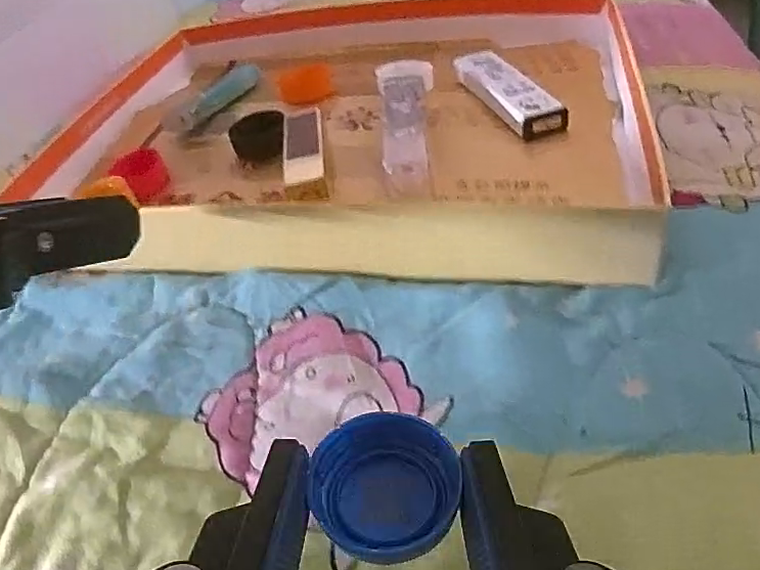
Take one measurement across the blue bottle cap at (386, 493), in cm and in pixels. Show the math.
Real size: about 3.1 cm
Opposite edges: (386, 411), (386, 564)
Size in pixels = 564 - 411 = 153 px
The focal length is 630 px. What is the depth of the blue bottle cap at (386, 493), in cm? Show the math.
Depth = focal length * real size / size in pixels = 630 * 3.1 / 153 = 12.8 cm
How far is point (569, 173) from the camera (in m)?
0.257
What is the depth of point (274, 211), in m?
0.217
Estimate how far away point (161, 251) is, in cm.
24.4
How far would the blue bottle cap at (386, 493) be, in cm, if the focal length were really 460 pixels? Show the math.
Depth = focal length * real size / size in pixels = 460 * 3.1 / 153 = 9.3 cm
